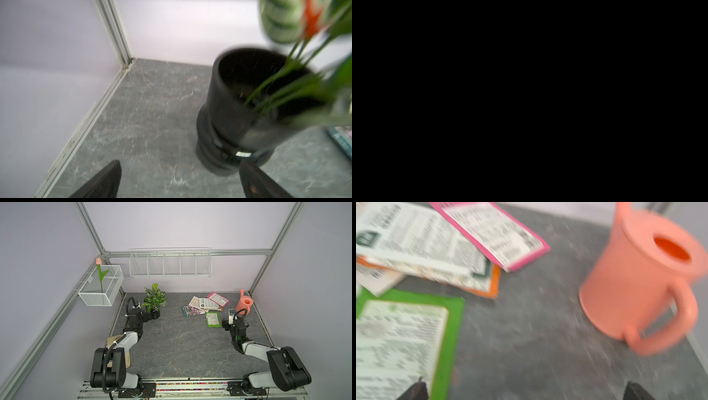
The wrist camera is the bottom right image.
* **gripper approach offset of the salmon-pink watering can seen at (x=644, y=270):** 14 centimetres.
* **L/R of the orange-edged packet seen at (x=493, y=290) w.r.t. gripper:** Left.
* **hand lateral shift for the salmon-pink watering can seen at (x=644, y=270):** Right by 12 centimetres.
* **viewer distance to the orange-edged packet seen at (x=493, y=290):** 29 centimetres.
